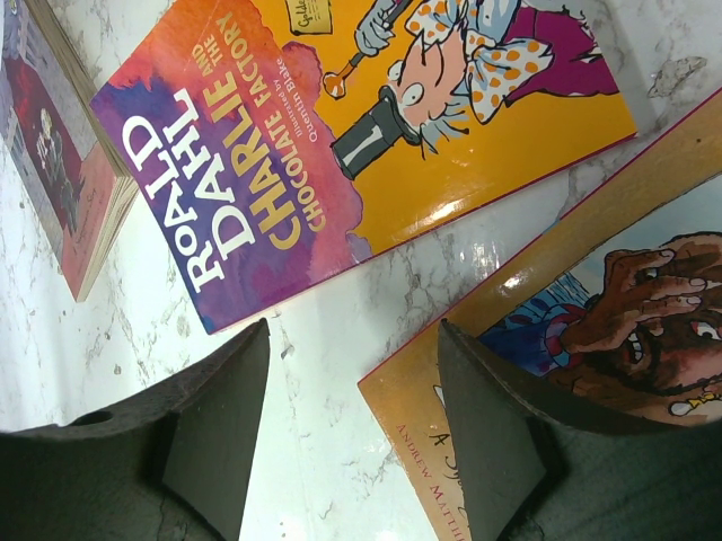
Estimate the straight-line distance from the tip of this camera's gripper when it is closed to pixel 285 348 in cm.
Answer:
6.7

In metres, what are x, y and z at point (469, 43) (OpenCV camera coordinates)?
(0.032, -0.066, 0.127)

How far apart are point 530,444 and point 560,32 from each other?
0.341ft

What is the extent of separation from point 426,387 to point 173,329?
0.168 m

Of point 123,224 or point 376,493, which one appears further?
point 123,224

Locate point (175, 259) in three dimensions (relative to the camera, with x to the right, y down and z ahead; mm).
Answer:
(-92, -6, 220)

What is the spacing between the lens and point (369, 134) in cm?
15.0

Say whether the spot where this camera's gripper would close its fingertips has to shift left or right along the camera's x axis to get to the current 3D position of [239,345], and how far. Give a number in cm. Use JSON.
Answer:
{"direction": "left", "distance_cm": 3.0}

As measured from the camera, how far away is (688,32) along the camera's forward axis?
4.37 inches

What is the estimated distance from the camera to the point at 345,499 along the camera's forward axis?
0.195 meters

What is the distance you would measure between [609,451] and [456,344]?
0.238 ft

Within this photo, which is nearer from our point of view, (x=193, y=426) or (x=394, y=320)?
(x=193, y=426)

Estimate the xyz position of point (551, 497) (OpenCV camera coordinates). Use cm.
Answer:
(2.8, 3.3, 6.3)

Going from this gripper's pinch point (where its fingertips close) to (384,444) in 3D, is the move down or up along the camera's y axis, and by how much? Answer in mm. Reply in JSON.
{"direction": "down", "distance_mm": 50}

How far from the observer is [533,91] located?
121mm

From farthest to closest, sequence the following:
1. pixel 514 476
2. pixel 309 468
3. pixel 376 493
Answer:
pixel 309 468 → pixel 376 493 → pixel 514 476

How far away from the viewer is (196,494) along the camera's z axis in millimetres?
82

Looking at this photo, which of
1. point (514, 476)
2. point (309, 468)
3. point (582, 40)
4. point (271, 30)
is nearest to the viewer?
point (514, 476)

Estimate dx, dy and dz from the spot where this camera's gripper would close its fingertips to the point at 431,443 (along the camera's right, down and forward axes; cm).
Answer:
(2.8, 4.1, 0.9)

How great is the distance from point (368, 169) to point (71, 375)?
333 mm

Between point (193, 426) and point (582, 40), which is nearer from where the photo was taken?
point (193, 426)

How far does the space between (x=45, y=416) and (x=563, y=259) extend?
0.458 metres

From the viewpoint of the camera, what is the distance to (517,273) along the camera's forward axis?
13.8 centimetres

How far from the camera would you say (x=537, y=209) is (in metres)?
0.136

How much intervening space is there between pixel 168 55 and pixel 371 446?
187 millimetres

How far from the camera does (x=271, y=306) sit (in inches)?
7.54

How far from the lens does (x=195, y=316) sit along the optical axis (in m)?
0.246
